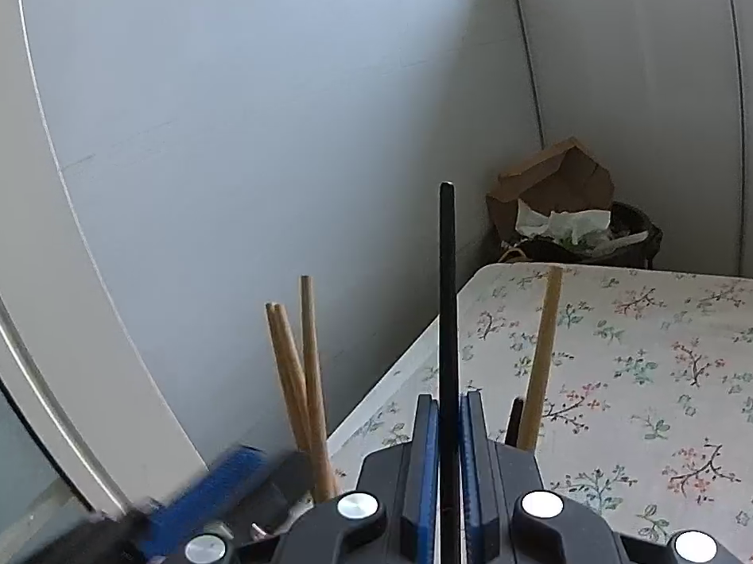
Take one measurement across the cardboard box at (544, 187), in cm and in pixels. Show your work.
Physical size ≈ 20.7 cm
Opposite edges: (487, 207), (605, 168)
Apparent size = √((605 − 487)² + (207 − 168)²) = 124 px
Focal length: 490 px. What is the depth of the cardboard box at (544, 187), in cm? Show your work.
Distance from the camera = focal length × physical size ÷ apparent size = 490 × 20.7 ÷ 124 = 81.8 cm
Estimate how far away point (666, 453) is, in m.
0.315
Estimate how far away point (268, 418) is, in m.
0.481
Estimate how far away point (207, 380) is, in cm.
41.6
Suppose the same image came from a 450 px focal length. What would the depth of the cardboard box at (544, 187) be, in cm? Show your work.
Distance from the camera = focal length × physical size ÷ apparent size = 450 × 20.7 ÷ 124 = 75.1 cm
